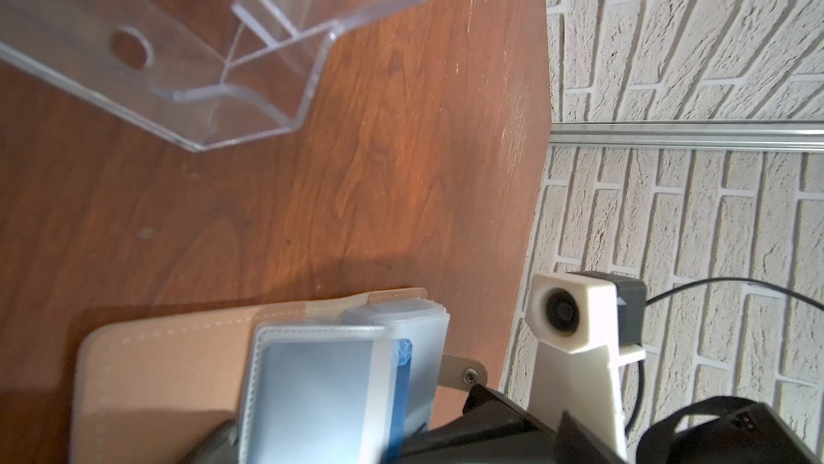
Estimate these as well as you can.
### Sideways adjustment for the tan leather card holder at pixel [159, 373]? (in cm)
left: 5.8

### Are my fingertips within 2.6 cm of the thin blue plastic credit card at pixel [402, 387]?
No.

### which way in the cam pic up or down so the jaws face the tan leather card holder at pixel [159, 373]
up

